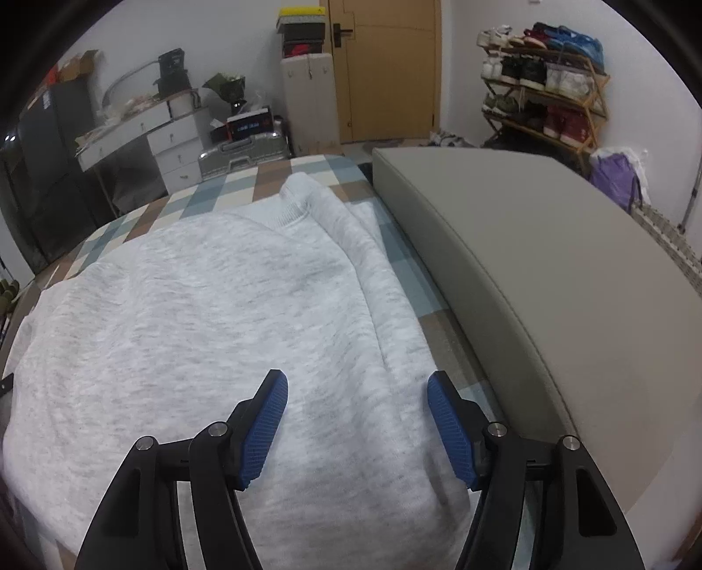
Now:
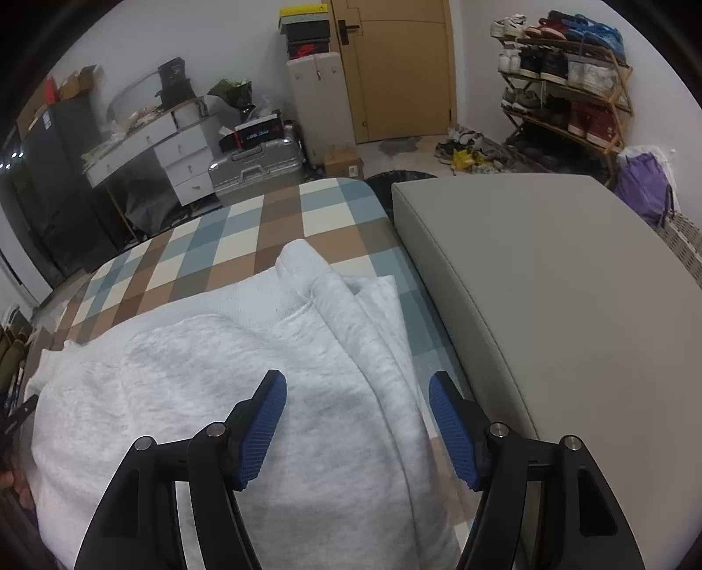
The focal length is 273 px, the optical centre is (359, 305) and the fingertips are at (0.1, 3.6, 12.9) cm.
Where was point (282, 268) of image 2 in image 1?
[286, 191]
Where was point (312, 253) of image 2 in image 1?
[311, 180]
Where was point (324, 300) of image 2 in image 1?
[321, 207]
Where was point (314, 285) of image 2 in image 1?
[310, 197]
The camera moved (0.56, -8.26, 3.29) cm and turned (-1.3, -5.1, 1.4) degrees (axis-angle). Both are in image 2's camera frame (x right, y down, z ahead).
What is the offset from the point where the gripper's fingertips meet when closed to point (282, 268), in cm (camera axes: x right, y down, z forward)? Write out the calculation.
Same point in image 1: (286, 191)
Lens distortion: too large to triangulate
Estimated depth ≈ 20.8 cm
Right of the camera ≈ -6.1 cm
Down from the camera ≈ -2.9 cm
From the fingertips = (right, down, depth) - fingertips = (-6.1, -2.9, 20.8) - (0.1, 3.6, 12.9) = (-6.2, -6.5, 7.9) cm
Between the fingers? no
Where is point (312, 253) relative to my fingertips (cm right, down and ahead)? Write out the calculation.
Same point in image 1: (311, 180)
Lens distortion: too large to triangulate
Estimated depth ≈ 20.7 cm
Right of the camera ≈ -3.7 cm
Down from the camera ≈ -4.1 cm
From the fingertips = (right, down, depth) - fingertips = (-3.7, -4.1, 20.7) - (0.1, 3.6, 12.9) = (-3.8, -7.7, 7.8) cm
Between the fingers? no
